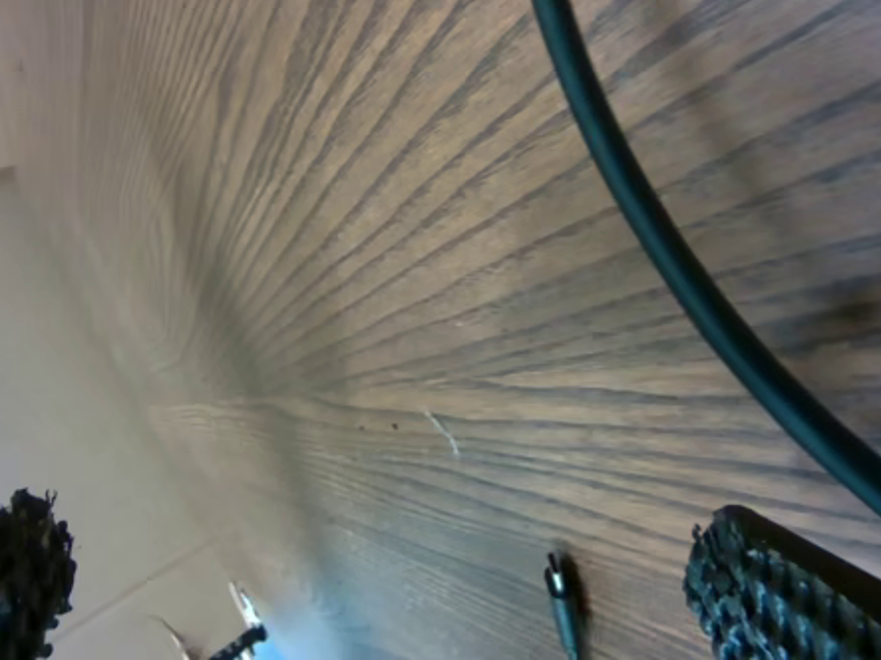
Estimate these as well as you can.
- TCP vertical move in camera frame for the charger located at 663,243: Up.
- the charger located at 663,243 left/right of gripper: Right.
